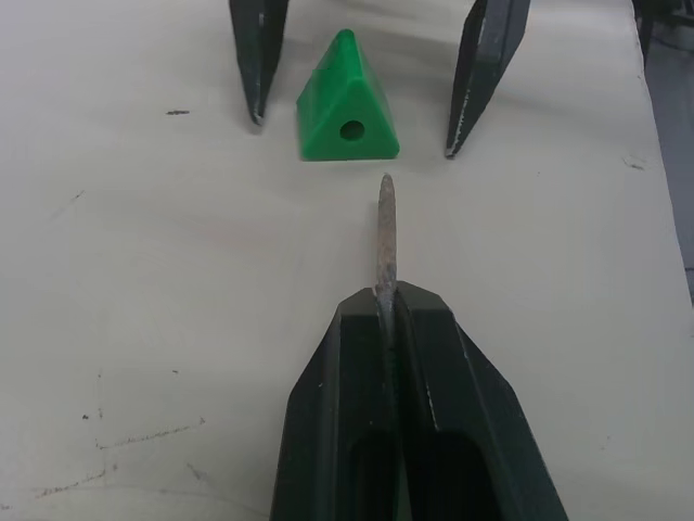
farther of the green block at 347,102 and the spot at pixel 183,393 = the green block at 347,102
